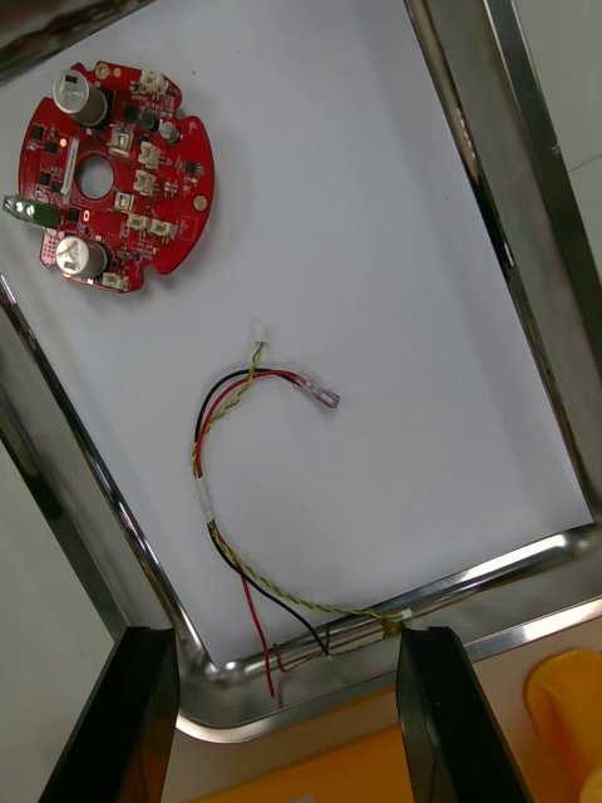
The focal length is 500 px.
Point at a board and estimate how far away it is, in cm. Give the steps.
Location: (114, 177)
Endpoints: (83, 281), (149, 71)
Span in pixels = sqrt((149 - 83)**2 + (281 - 71)**2) = 220 px
Actual span ~ 9.0 cm
Depth = focal length * actual span / span in pixels = 500 * 9.0 / 220 = 20.5 cm
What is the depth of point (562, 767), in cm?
25.5
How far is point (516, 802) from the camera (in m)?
0.07
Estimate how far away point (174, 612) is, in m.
0.26
